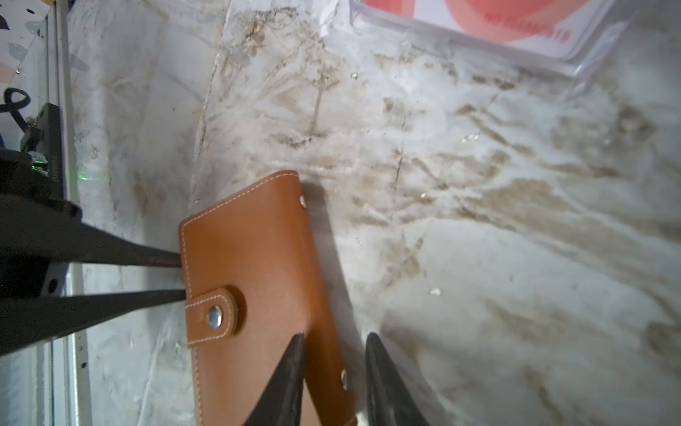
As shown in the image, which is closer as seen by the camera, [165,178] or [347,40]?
[347,40]

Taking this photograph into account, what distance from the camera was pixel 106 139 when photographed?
23.3cm

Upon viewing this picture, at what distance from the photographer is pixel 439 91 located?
103 millimetres

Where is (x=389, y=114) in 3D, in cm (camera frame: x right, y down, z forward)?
(2.5, -4.2, 11.1)

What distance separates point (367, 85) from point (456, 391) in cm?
12.6

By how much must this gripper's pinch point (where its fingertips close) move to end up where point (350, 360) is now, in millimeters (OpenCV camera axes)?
(8, 9, 8)

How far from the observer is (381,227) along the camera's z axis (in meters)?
0.105

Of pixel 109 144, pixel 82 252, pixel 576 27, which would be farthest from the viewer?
pixel 109 144

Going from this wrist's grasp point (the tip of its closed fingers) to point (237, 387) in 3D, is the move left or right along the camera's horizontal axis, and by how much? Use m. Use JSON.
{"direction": "left", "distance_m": 0.042}

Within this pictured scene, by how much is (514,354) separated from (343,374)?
0.061 metres

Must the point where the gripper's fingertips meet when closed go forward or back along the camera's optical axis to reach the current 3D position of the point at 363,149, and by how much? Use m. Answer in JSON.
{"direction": "forward", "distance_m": 0.020}

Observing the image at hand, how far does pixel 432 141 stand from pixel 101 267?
27.0 cm

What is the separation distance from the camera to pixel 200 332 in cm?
11.4

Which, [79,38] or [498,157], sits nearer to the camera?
[498,157]

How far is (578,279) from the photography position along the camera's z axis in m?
0.076

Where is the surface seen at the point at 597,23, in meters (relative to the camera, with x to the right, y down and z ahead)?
(0.077, -0.051, 0.070)

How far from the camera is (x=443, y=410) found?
86 millimetres

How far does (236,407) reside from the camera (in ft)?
0.337

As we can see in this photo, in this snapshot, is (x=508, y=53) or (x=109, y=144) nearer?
(x=508, y=53)

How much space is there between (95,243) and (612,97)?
0.211m

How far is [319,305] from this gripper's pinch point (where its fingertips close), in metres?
0.016

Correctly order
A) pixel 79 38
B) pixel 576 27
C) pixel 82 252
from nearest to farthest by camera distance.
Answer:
pixel 576 27, pixel 82 252, pixel 79 38

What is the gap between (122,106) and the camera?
0.228m

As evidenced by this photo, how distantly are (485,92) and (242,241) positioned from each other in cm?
12.1

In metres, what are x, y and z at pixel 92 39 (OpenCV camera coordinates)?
(-0.292, -0.193, 0.287)

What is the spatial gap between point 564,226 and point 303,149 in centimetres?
11.2

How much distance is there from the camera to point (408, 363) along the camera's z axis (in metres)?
0.093
